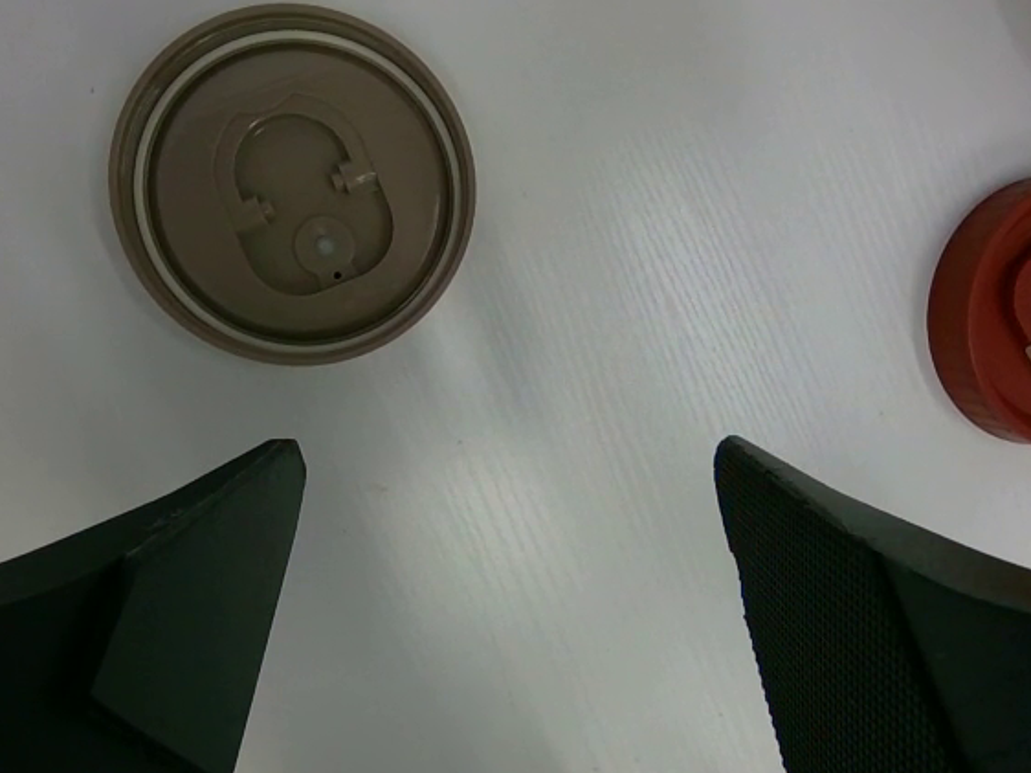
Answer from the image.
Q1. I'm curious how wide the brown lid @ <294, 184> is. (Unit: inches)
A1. I'd put it at 4.6 inches.

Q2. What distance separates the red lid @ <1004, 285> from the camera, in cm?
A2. Depth: 28.5 centimetres.

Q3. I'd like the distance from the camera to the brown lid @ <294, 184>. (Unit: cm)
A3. Looks like 24.4 centimetres.

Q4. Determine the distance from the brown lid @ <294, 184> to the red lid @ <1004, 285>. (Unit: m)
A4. Just about 0.278 metres.

